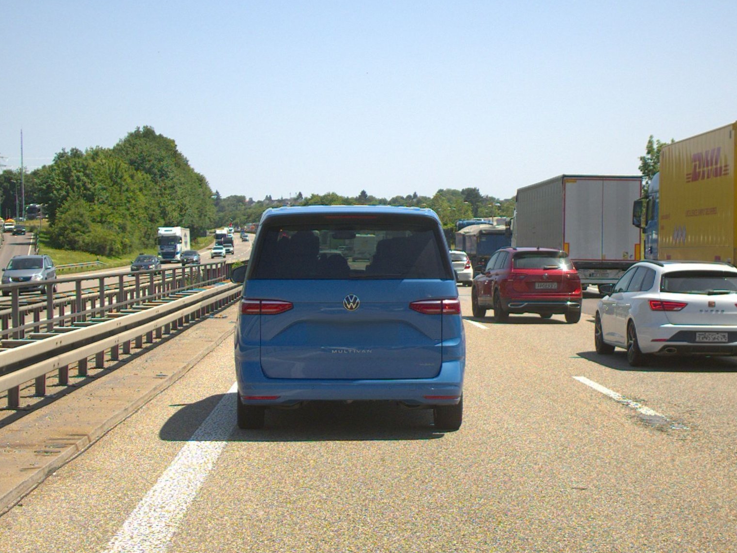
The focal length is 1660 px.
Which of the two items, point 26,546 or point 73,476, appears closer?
point 26,546

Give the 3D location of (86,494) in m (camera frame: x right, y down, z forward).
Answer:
(-1.73, 1.33, 10.16)

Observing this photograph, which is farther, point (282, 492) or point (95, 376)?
point (95, 376)

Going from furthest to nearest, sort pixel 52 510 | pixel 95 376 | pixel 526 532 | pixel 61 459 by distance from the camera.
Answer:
pixel 95 376 → pixel 61 459 → pixel 52 510 → pixel 526 532

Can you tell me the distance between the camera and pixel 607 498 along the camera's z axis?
1016 centimetres

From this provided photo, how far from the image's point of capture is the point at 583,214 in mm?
53221

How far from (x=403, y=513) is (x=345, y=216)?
3.83 meters

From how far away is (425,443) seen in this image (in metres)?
12.8

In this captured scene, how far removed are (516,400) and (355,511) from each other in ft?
23.8

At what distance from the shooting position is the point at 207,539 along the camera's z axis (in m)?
8.60

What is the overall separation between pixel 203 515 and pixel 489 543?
175 centimetres

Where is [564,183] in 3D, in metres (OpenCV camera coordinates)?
(6.62, -3.13, 56.09)

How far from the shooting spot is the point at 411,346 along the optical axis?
1284 centimetres

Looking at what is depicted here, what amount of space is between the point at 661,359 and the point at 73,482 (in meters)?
12.6

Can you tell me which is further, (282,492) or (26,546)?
(282,492)

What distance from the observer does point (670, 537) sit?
8750mm

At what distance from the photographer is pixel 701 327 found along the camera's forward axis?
21011 mm

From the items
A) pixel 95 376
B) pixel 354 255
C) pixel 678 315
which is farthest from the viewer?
pixel 678 315

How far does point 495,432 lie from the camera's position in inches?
540

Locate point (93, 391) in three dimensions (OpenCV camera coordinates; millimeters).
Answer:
(-2760, 1143, 16595)

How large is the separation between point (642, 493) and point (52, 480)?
12.2 feet

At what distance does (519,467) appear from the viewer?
11511 millimetres

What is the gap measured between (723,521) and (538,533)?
1.14 m
